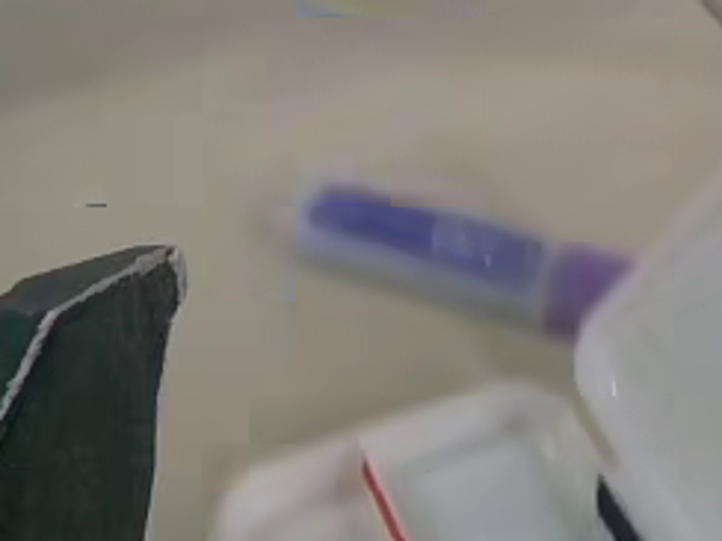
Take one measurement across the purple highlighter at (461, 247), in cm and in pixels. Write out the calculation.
Physical size ≈ 2.3 cm
Opposite edges: (448, 299), (470, 216)
Size in the image = √((470 − 448)² + (299 − 216)²) = 86 px
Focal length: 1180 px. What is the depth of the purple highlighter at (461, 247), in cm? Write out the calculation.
Distance from the camera = focal length × physical size ÷ size in the image = 1180 × 2.3 ÷ 86 = 31.6 cm
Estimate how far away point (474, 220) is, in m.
0.317
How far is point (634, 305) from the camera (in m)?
0.272
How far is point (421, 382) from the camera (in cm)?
29.5
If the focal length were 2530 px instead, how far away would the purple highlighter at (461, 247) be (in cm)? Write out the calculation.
Distance from the camera = focal length × physical size ÷ size in the image = 2530 × 2.3 ÷ 86 = 67.7 cm
